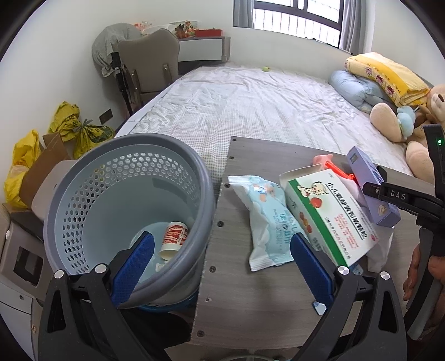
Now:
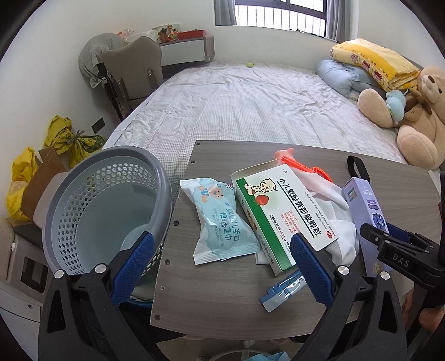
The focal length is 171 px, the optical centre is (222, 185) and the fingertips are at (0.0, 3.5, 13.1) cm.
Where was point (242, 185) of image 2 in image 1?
[295, 187]
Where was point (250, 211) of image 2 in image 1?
[306, 213]
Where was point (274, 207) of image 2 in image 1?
[327, 210]
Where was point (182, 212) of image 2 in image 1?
[227, 212]
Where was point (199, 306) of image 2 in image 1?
[252, 316]
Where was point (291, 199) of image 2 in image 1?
[340, 203]
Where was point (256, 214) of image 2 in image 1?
[313, 216]
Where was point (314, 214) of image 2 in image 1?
[360, 218]
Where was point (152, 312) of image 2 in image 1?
[194, 328]
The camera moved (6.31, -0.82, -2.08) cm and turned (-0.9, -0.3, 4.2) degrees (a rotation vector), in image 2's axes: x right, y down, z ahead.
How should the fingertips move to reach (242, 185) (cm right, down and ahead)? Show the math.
Same point in image 1: (295, 187)
Lens distortion: too large to triangulate
Depth ≈ 21.1 cm
Right of the camera = (x - centre x) · depth / focal length = (242 - 222) · 21.1 / 171 = 2.5 cm
Down from the camera = (y - centre y) · depth / focal length = (185 - 185) · 21.1 / 171 = 0.0 cm
From the fingertips = (right, down, depth) - fingertips = (2.5, 0.0, 21.1) - (0.0, 3.5, 13.1) = (2.5, -3.5, 8.0) cm
Between the fingers? no
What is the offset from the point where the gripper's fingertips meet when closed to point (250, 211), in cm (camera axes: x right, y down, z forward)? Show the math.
Same point in image 1: (306, 213)
Lens distortion: too large to triangulate
Depth ≈ 19.1 cm
Right of the camera = (x - centre x) · depth / focal length = (250 - 222) · 19.1 / 171 = 3.1 cm
Down from the camera = (y - centre y) · depth / focal length = (211 - 185) · 19.1 / 171 = 2.9 cm
From the fingertips = (right, down, depth) - fingertips = (3.1, 2.9, 19.1) - (0.0, 3.5, 13.1) = (3.1, -0.6, 6.0) cm
Between the fingers? no
